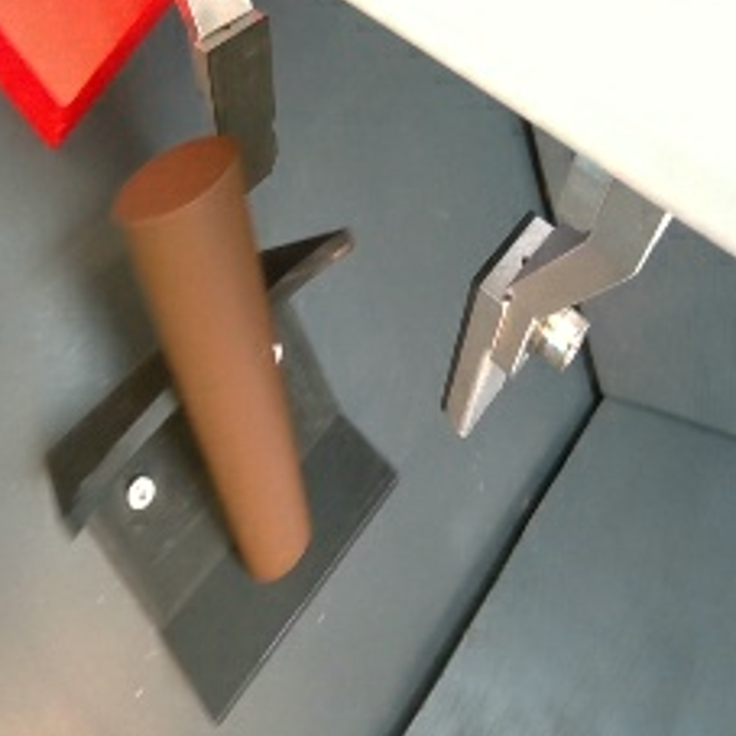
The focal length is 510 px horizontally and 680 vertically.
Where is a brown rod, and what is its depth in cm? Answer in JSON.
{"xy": [186, 215], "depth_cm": 12.2}
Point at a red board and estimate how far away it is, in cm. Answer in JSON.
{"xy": [53, 34], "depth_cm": 15.6}
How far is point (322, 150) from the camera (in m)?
0.266
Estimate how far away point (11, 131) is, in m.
0.192
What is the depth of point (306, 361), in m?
0.259
